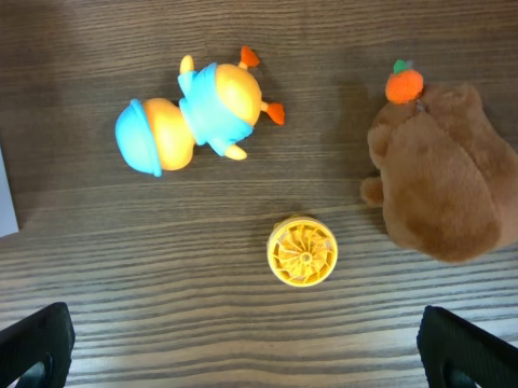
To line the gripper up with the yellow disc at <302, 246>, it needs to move 38 millimeters to the right.
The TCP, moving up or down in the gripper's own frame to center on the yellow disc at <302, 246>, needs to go 68 millimeters down.
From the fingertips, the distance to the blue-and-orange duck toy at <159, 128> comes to 162 millimeters.
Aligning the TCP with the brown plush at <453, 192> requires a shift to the right.
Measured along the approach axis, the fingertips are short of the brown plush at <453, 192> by 101 millimeters.
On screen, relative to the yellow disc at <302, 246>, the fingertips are lower.
